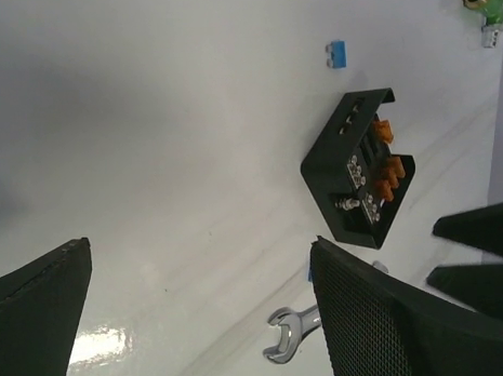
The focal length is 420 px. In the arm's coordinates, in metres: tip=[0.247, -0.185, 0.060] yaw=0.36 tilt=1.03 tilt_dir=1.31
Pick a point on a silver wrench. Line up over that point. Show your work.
Silver wrench: pixel (298, 325)
Spot straight below the gripper: (103, 224)
Gap right in the image ~ 0.146 m
Gap up in the image ~ -0.089 m
Image right, in the arm's axes = (cos(yaw), sin(yaw)) = (cos(0.36), sin(0.36)) = (0.936, 0.352)
Image up, in the arm's axes = (-sin(yaw), cos(yaw)) = (-0.352, 0.936)
Move = gap right * image right + gap up * image up = 0.146 * (0.936, 0.352) + (-0.089) * (-0.352, 0.936) = (0.168, -0.032) m
Goal = tip + move = (0.247, -0.185) + (0.168, -0.032) = (0.415, -0.217) m
Distance to move = sqrt(0.168**2 + (-0.032)**2) = 0.171 m
Lined up before moving (within 0.02 m)? 0.171 >= 0.02, so no
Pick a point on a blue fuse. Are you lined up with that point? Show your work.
Blue fuse: pixel (335, 50)
Spot straight below the gripper: (103, 224)
Gap right in the image ~ 0.187 m
Gap up in the image ~ 0.103 m
Image right, in the arm's axes = (cos(yaw), sin(yaw)) = (cos(0.36), sin(0.36)) = (0.936, 0.352)
Image up, in the arm's axes = (-sin(yaw), cos(yaw)) = (-0.352, 0.936)
Move = gap right * image right + gap up * image up = 0.187 * (0.936, 0.352) + 0.103 * (-0.352, 0.936) = (0.139, 0.162) m
Goal = tip + move = (0.247, -0.185) + (0.139, 0.162) = (0.386, -0.023) m
Distance to move = sqrt(0.139**2 + 0.162**2) = 0.213 m
Lined up (within 0.02 m)? 0.213 >= 0.02, so no
